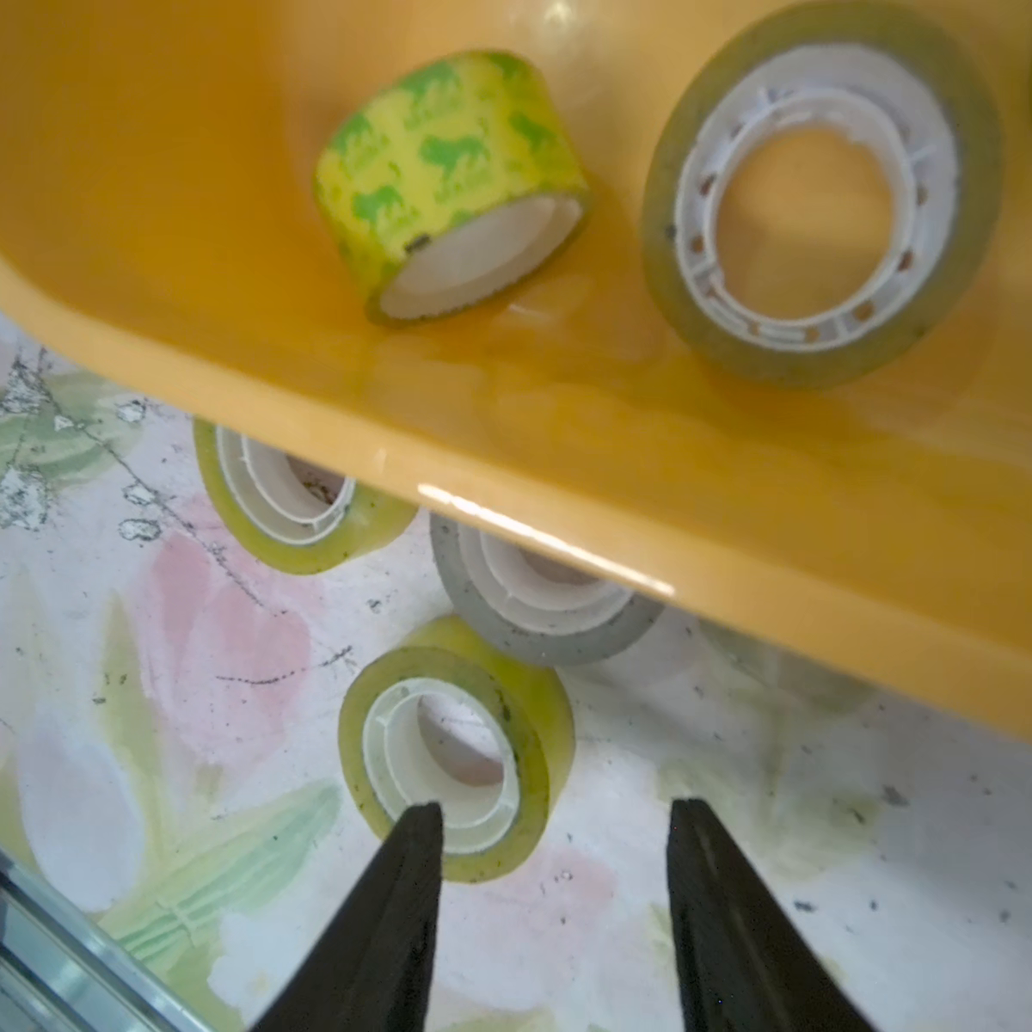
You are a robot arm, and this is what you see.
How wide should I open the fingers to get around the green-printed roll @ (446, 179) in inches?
1.4
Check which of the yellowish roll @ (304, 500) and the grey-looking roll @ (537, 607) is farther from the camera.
yellowish roll
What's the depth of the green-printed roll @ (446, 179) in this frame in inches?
2.9
